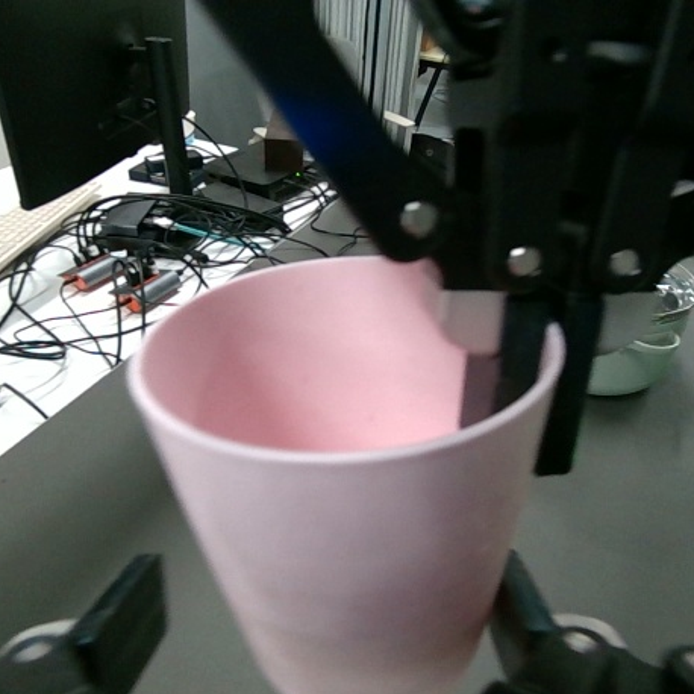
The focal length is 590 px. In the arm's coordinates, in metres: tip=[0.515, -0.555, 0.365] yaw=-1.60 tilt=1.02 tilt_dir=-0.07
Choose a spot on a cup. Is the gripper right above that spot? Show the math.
Cup: at (344, 500)
Going straight down, the gripper lands: below the image
Offset right in the image ≈ 0.003 m
Offset up in the image ≈ -0.034 m, after correcting for the viewing angle (in raw pixels, the point is above the landing spot)
Image right, in the arm's axes = (cos(yaw), sin(yaw)) = (cos(-1.60), sin(-1.60)) = (-0.029, -1.000)
Image up, in the arm's axes = (-sin(yaw), cos(yaw)) = (1.000, -0.029)
Move = offset right × image right + offset up × image up = 0.003 × (-0.029, -1.000) + (-0.034) × (1.000, -0.029) = (-0.034, -0.002) m
Target = tip + move = (0.515, -0.555) + (-0.034, -0.002) = (0.481, -0.557) m
Distance to move = √((-0.034)² + (-0.002)²) = 0.034 m
Lined up (within 0.02 m)? 0.034 ≥ 0.02, so no
